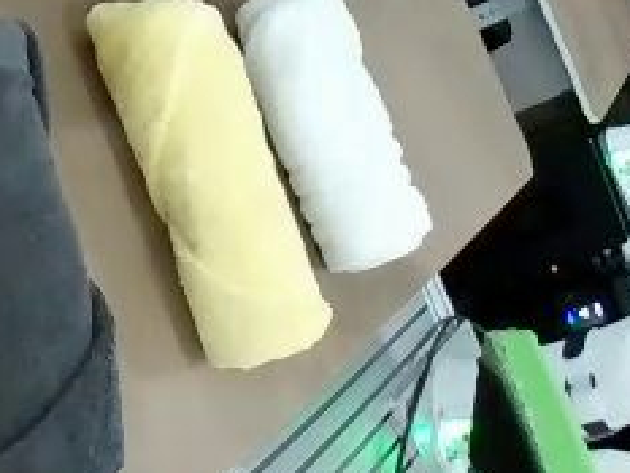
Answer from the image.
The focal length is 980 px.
Point to the white towel. Return JSON.
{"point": [328, 120]}
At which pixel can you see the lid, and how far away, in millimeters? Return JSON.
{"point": null, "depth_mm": null}
